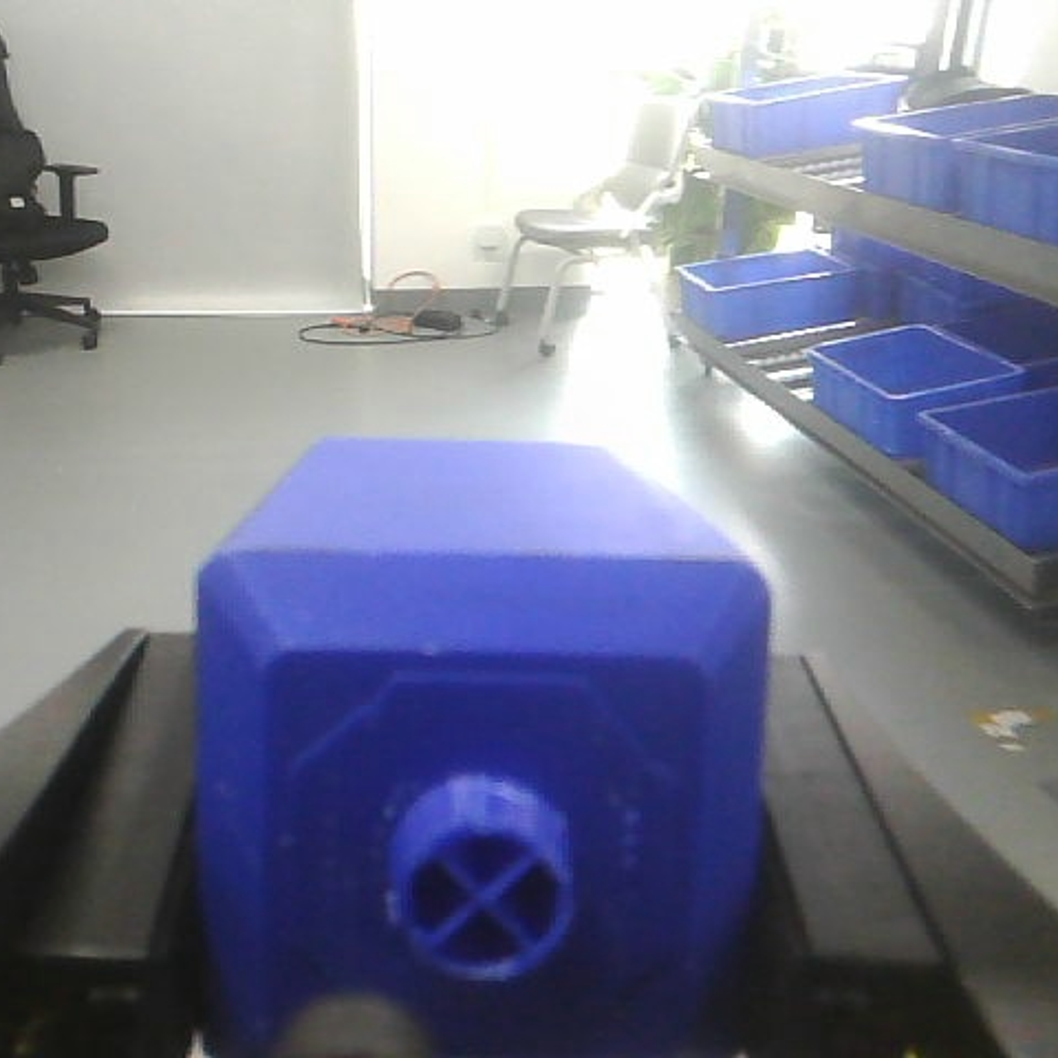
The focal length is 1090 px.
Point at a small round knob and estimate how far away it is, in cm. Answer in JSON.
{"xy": [479, 880], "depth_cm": 7.2}
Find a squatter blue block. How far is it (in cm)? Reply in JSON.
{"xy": [479, 640], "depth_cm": 7.4}
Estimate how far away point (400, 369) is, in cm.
332.0
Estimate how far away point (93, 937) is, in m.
0.073
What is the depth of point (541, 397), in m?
3.112
